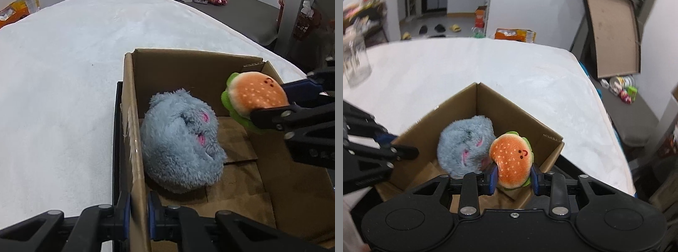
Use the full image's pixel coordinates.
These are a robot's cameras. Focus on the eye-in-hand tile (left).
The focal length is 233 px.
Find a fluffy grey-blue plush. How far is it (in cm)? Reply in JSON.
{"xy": [182, 148], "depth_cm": 17.9}
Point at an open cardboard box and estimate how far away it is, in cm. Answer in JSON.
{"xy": [296, 192], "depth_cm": 17.4}
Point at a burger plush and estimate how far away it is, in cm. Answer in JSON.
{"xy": [255, 96], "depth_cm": 16.9}
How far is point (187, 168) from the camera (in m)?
0.178
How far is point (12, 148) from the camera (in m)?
0.262
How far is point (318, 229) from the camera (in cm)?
13.9
